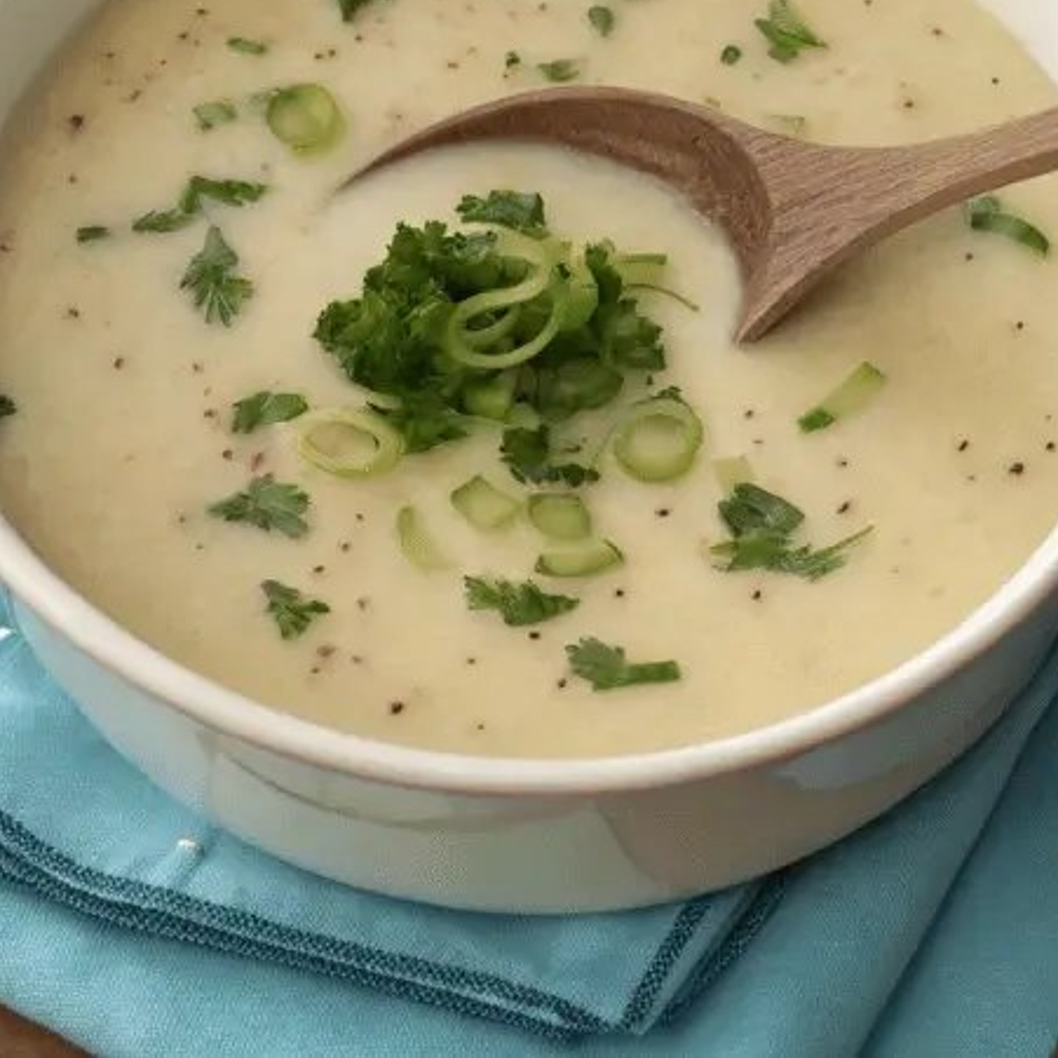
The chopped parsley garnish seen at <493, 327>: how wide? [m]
0.057 m
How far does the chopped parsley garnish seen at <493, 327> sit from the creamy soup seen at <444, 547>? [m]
0.037 m
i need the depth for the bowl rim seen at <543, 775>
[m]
0.587 m
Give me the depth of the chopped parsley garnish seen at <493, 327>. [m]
0.653 m
